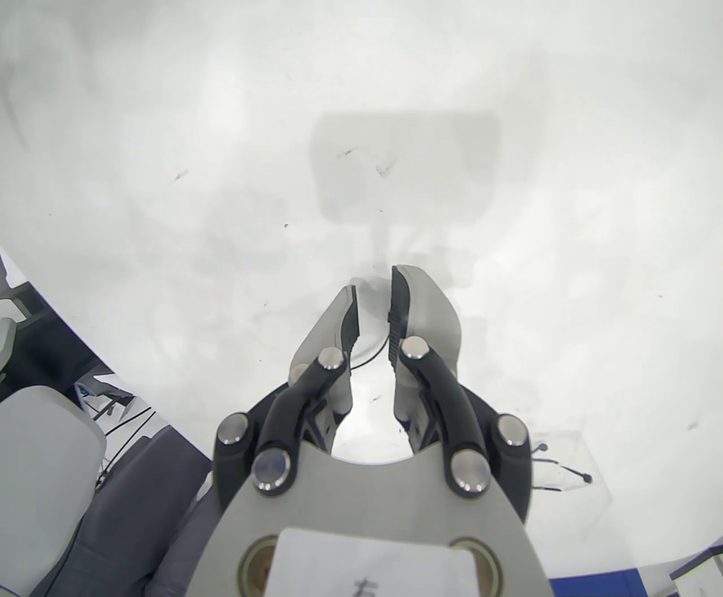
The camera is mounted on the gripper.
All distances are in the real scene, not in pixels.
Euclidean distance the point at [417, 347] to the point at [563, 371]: 11.9 cm.
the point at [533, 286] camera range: 12.4 cm.
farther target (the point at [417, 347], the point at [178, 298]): The point at [178, 298].
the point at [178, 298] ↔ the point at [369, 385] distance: 12.6 cm.
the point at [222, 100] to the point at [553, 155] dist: 12.3 cm.
